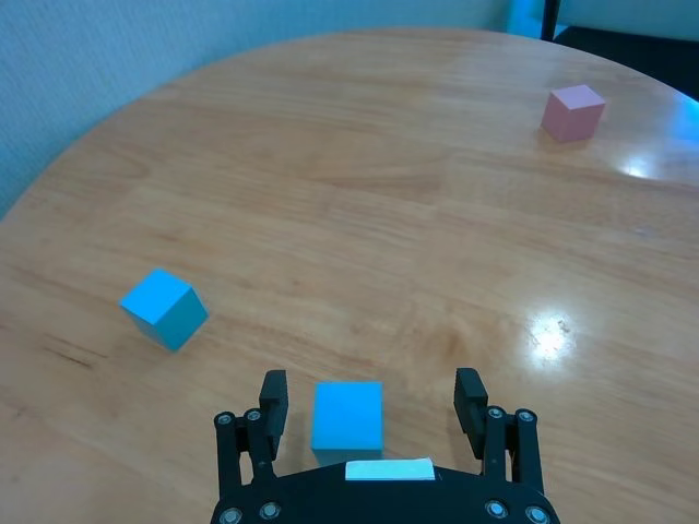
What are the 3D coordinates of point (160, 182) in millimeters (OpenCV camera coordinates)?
(-156, -71, 360)

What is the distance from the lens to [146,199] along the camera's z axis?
34.7cm

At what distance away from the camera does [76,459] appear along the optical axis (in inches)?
8.45

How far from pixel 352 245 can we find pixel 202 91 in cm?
28.9

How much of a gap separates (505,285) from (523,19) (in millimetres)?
1270

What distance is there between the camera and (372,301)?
26.2 cm

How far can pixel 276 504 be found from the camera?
0.10m

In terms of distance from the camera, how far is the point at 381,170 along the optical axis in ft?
1.12

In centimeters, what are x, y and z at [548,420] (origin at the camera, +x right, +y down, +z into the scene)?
(9.9, 7.5, 20.7)

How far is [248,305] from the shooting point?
26.9 cm

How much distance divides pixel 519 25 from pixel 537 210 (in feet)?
3.96

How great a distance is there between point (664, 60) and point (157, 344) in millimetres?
1278

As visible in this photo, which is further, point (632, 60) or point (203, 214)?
point (632, 60)

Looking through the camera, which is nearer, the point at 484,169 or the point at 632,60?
the point at 484,169

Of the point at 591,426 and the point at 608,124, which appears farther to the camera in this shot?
the point at 608,124

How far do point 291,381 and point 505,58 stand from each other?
403mm

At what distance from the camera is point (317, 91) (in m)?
0.44

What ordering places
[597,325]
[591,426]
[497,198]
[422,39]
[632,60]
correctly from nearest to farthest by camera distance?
[591,426], [597,325], [497,198], [422,39], [632,60]

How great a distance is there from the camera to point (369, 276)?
275mm

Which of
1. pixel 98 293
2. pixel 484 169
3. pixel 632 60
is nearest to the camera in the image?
pixel 98 293

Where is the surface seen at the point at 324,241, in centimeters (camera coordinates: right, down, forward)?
(-1.4, -1.7, 29.9)

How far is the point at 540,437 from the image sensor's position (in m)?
0.20

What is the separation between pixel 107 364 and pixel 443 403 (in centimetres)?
19.2
